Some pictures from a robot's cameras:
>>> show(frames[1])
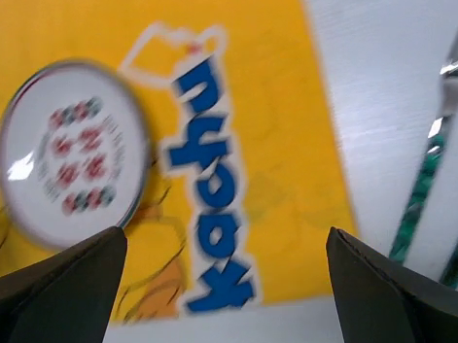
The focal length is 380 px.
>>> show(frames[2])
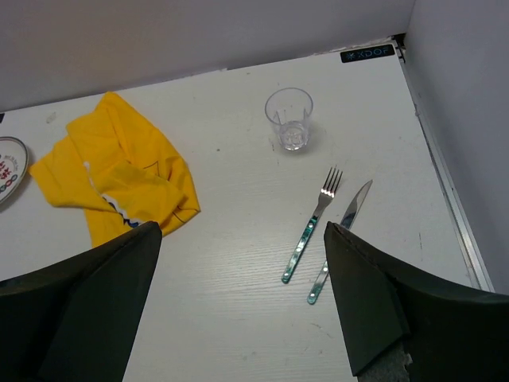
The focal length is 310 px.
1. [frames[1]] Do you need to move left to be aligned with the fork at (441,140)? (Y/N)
N
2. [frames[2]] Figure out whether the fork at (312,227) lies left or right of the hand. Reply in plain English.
My answer: right.
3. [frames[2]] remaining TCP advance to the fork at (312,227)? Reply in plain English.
Around 20.9 cm to go.
